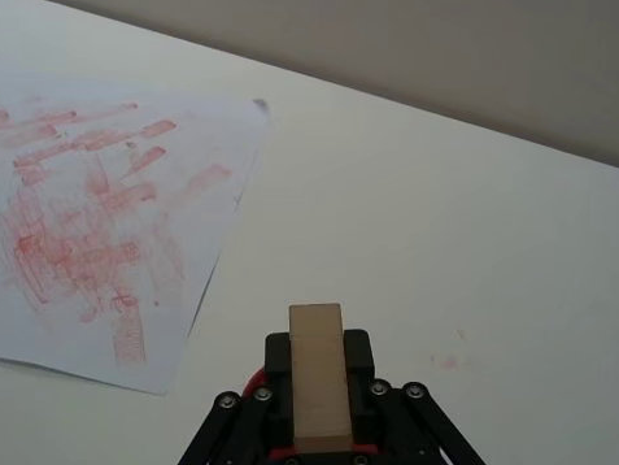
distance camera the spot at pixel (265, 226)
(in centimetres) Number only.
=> 27.5
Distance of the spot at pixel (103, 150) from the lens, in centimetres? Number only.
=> 29.3
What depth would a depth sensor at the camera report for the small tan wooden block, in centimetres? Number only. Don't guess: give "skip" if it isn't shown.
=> 14.9
